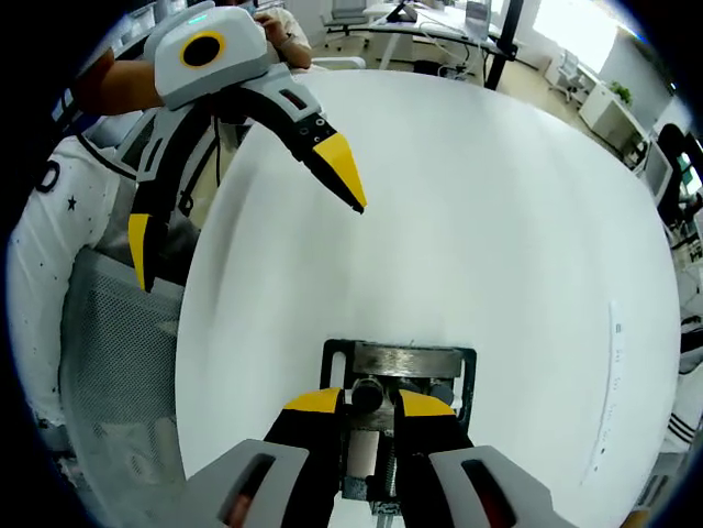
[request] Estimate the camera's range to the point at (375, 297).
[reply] Looking through the camera, the point at (375, 297) is about 21.5 cm away.
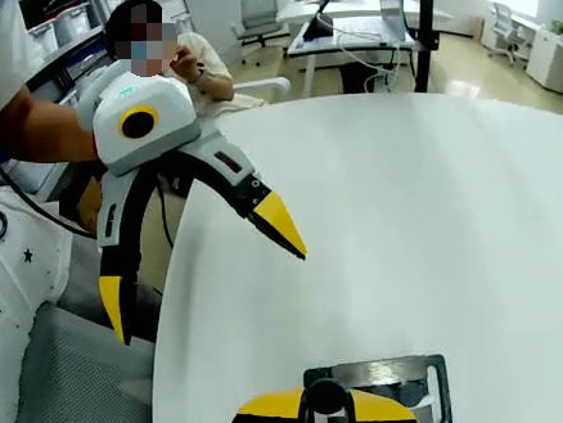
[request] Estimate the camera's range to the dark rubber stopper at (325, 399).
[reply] Looking through the camera, the dark rubber stopper at (325, 399) is about 10.2 cm away.
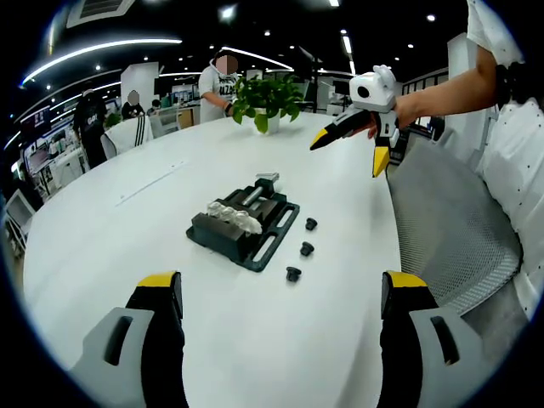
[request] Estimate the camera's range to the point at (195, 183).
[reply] Looking through the camera, the point at (195, 183) is about 41.4 cm away.
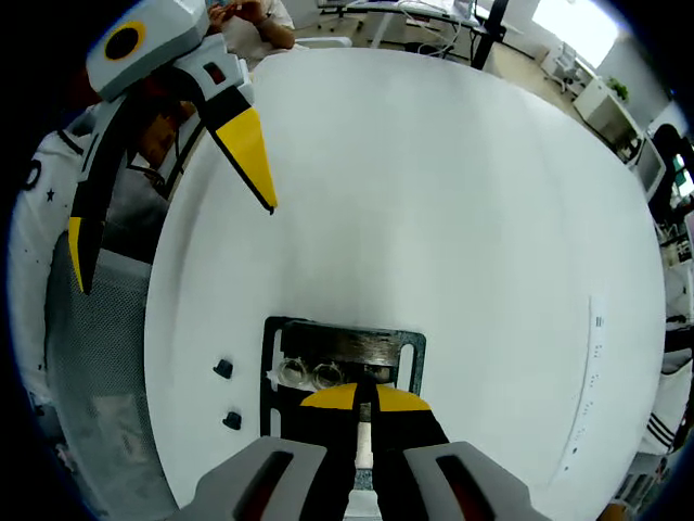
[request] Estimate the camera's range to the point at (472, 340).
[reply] Looking through the camera, the point at (472, 340) is about 18.7 cm away.
